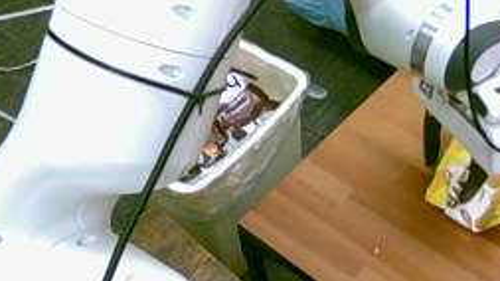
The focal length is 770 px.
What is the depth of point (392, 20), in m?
0.867
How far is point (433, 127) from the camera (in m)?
1.089
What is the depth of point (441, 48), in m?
0.838
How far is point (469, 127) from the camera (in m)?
0.993
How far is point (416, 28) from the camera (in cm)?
85.4
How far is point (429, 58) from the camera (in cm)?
84.9
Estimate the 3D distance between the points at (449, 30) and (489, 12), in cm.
5.6
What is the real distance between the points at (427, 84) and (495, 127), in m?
0.157
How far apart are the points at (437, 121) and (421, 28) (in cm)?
25.5
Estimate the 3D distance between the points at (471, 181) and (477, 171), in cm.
2.3
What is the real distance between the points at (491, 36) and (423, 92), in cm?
24.9
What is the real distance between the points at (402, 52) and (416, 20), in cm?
3.9
